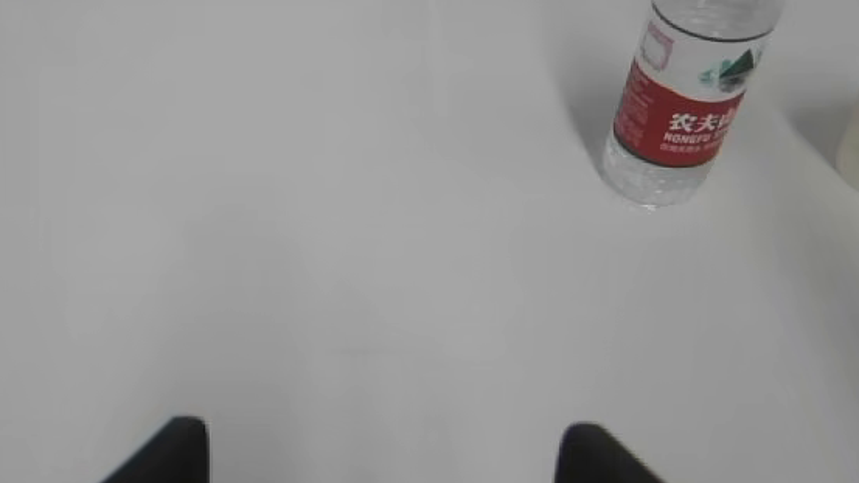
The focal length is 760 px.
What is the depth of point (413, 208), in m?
0.467
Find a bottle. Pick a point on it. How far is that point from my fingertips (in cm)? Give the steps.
Where the fingertips would meet: at (389, 454), depth: about 12.0 cm
Bottle: at (685, 92), depth: about 39.8 cm
Ahead = object depth - fingertip depth = 39.8 - 12.0 = 27.8 cm
Right of the fingertips: about 15.9 cm
Down from the fingertips: about -11.5 cm
Straight-line distance = sqrt(ahead^2 + right^2 + down^2) = sqrt(27.8^2 + 15.9^2 + (-11.5)^2) = 34.0 cm
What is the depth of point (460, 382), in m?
0.388
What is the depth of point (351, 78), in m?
0.551
